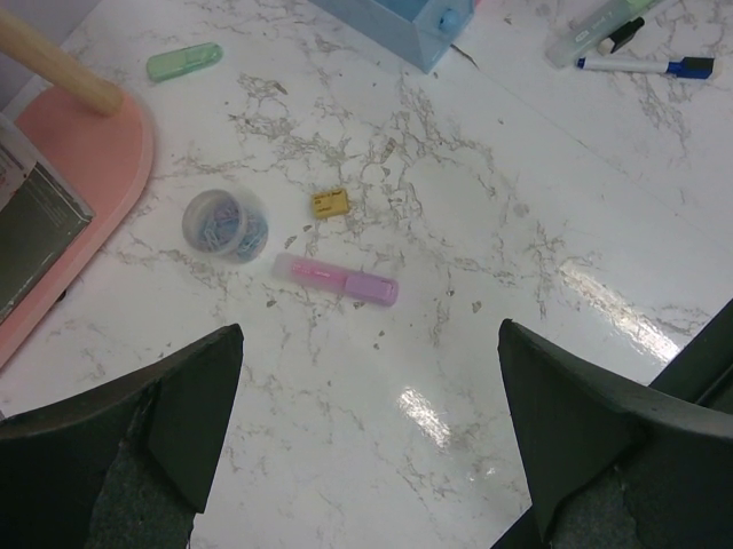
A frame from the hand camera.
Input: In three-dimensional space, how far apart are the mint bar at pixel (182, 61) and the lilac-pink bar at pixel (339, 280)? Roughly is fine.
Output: 30 cm
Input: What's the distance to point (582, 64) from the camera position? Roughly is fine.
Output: 39 cm, roughly.
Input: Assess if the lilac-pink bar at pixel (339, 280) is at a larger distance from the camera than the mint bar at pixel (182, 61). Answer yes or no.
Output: no
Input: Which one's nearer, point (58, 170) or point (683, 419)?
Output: point (683, 419)
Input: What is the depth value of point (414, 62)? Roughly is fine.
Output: I'd say 42 cm.
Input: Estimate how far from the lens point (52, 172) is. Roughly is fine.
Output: The camera is 45 cm from point (52, 172).
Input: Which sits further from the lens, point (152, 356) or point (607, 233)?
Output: It's point (152, 356).
